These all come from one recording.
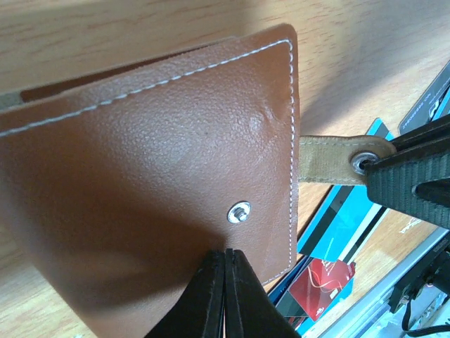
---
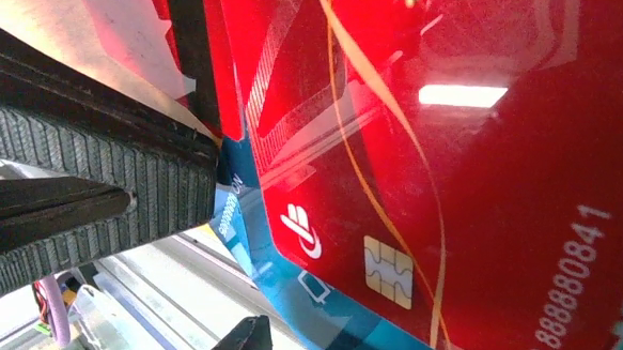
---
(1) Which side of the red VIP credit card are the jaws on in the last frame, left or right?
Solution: Left.
